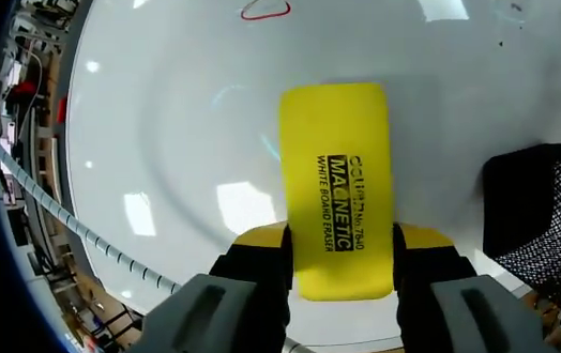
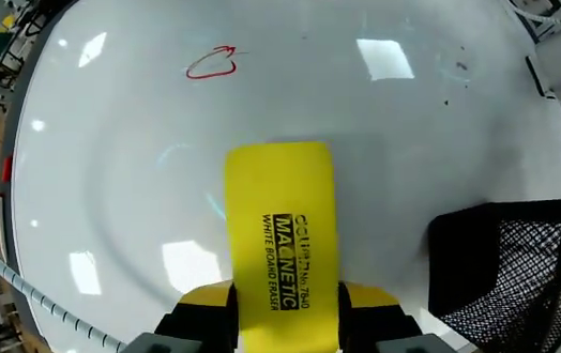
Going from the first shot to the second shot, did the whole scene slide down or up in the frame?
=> down
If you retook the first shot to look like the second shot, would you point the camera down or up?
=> up
